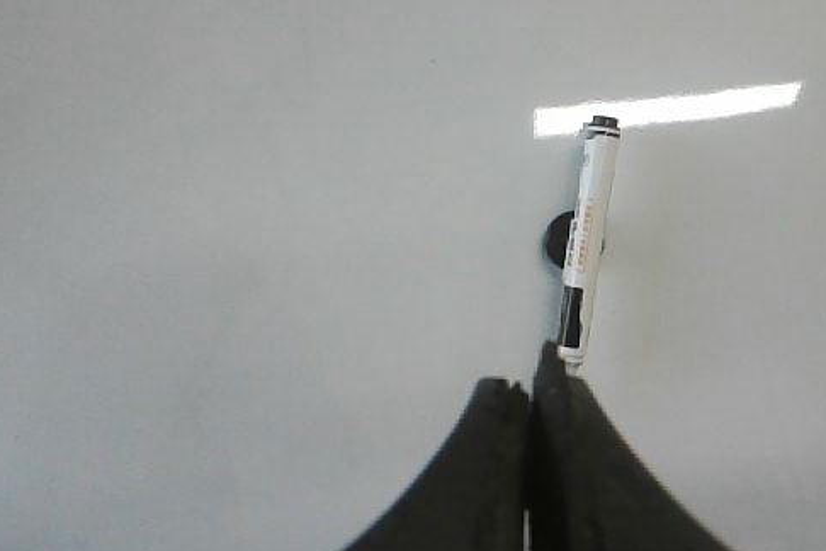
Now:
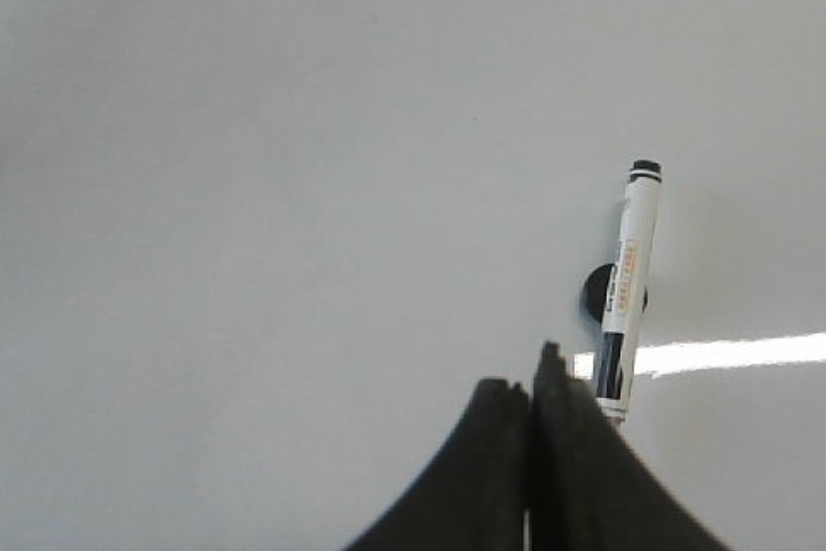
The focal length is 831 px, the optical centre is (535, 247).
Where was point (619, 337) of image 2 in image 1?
[578, 292]
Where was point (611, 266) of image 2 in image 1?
[570, 216]
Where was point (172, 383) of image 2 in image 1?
[164, 339]
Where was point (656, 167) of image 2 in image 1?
[614, 123]
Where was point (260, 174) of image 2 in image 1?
[219, 131]
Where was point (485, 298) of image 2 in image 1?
[452, 248]
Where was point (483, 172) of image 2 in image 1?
[443, 121]
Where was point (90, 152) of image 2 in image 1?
[41, 112]
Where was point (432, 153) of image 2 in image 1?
[391, 103]
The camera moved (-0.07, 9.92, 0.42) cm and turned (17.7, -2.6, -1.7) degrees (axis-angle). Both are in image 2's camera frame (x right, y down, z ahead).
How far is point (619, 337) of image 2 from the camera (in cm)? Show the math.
In image 1: (578, 292)
Lens distortion: small
With the camera's turn undone = (578, 292) rotated by (-17.7, 2.6, 1.7) degrees = (615, 565)
Parallax in y = 565 - 337 = 228 px
Pixels from centre = 565 - 247 = 318 px
Depth = (focal length * move down - pixels from centre * move ahead) / parallax = (831 * 9.92 - 318 * 0.42) / 228 = (8243.52 - 133.56) / 228 = 8109.96 / 228 = 35.6 cm
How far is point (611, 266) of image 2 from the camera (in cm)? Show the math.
In image 1: (570, 216)
Lens distortion: small
With the camera's turn undone = (570, 216) rotated by (-17.7, 2.6, 1.7) degrees = (607, 480)
Parallax in y = 480 - 266 = 214 px
Pixels from centre = 480 - 247 = 233 px
Depth = (focal length * move down - pixels from centre * move ahead) / parallax = (831 * 9.92 - 233 * 0.42) / 214 = (8243.52 - 97.86) / 214 = 8145.66 / 214 = 38.1 cm
